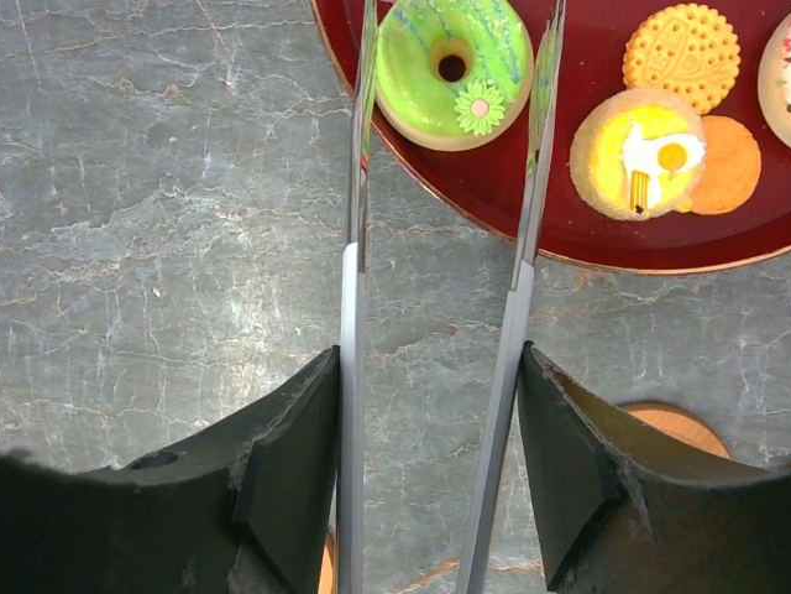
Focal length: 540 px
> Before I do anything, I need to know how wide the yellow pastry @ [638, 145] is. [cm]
5.4
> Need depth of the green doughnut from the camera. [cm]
21.7
